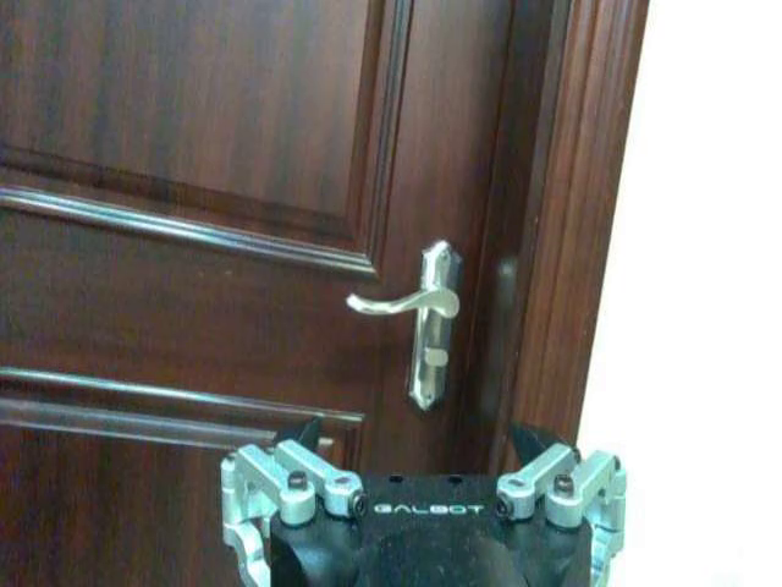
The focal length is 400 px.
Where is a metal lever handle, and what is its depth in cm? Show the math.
Position in the image: (441, 300)
Edges: (347, 303), (458, 303)
Apparent size = 458 - 347 = 111 px
Physical size ≈ 11.4 cm
Distance = focal length × physical size / apparent size = 400 × 11.4 / 111 = 41.1 cm
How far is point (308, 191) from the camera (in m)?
0.423
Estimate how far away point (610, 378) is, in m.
0.391
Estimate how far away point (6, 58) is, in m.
0.369
